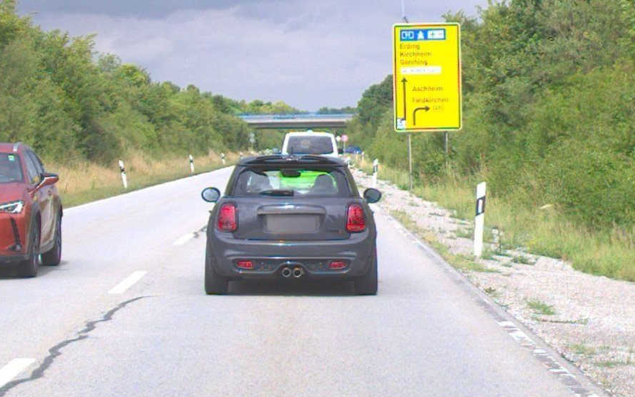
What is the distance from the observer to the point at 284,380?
15.3 metres

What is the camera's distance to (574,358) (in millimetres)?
16755

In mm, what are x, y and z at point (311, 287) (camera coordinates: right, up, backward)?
(-58, -889, -24512)

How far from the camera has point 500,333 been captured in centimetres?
1879

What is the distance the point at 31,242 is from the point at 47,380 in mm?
12979

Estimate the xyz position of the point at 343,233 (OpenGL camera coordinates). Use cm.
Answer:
(24, -33, -2320)

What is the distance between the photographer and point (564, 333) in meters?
19.6

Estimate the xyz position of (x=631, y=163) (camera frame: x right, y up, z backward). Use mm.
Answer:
(5514, 614, -42843)

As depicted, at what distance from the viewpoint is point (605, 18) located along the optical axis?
65.7m

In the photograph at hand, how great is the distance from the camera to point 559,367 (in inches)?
633

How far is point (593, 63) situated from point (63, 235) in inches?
1510

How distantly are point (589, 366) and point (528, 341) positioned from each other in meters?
2.02

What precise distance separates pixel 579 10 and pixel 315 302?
4462 centimetres

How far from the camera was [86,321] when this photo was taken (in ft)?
65.5

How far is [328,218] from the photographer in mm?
23351

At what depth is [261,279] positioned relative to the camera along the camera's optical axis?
25.7 metres
